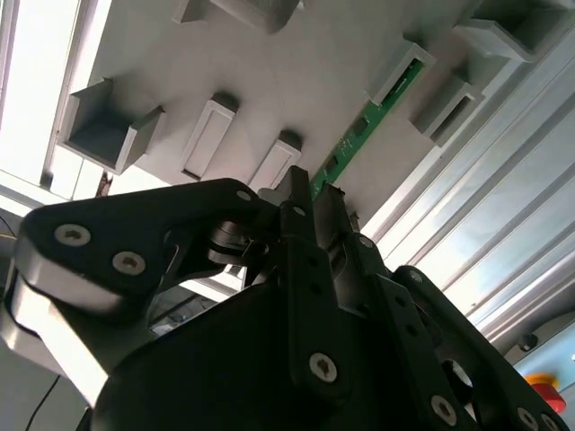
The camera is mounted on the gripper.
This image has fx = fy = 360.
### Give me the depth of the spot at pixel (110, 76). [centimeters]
Approximately 21.6 cm.

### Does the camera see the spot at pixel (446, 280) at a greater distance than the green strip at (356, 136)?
Yep.

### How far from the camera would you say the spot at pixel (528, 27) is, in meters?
Approximately 0.177 m.

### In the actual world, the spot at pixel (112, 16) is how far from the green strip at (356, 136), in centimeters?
Approximately 15.4 cm.

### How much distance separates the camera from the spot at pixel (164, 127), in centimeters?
Approximately 23.1 cm.

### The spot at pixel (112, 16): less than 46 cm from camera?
Yep.

